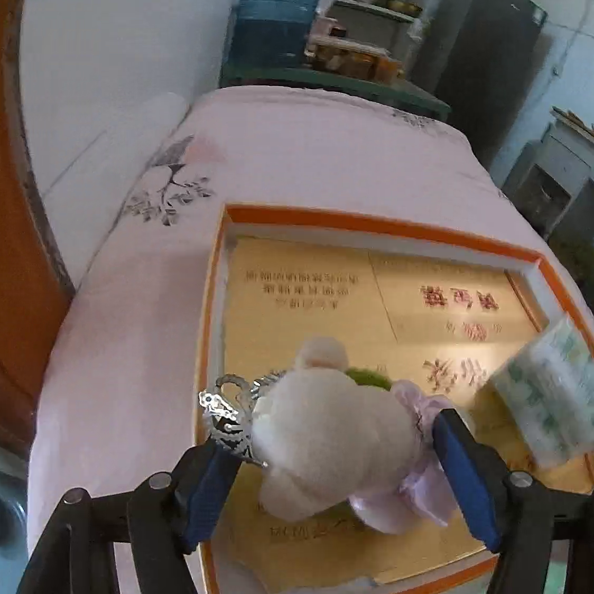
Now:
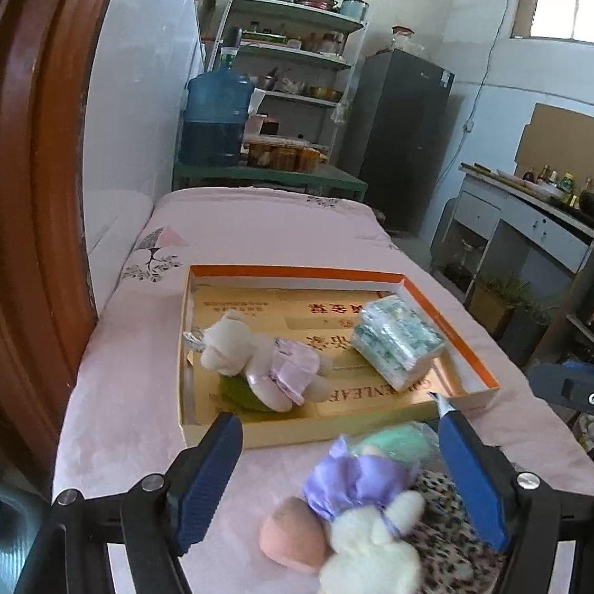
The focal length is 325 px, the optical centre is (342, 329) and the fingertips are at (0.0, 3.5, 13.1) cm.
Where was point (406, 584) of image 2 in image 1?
out of view
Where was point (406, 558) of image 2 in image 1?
out of view
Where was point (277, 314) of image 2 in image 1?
[374, 306]
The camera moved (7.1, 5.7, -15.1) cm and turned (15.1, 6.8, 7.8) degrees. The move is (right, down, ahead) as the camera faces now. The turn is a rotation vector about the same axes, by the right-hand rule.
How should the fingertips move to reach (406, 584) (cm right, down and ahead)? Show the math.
Match in image 1: out of view, so can't triangulate
Depth by eye ≈ 11.5 cm
Right of the camera ≈ 3.0 cm
Down from the camera ≈ 11.9 cm
Offset = (right, down, depth) − fingertips = (3.0, 11.9, 11.5) − (0.0, 3.5, 13.1) = (3.0, 8.4, -1.6) cm
Between the fingers? no
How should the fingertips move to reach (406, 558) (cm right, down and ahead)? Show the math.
Match in image 1: out of view, so can't triangulate
Depth by eye ≈ 12.8 cm
Right of the camera ≈ 3.1 cm
Down from the camera ≈ 11.2 cm
Offset = (right, down, depth) − fingertips = (3.1, 11.2, 12.8) − (0.0, 3.5, 13.1) = (3.1, 7.7, -0.3) cm
Between the fingers? no
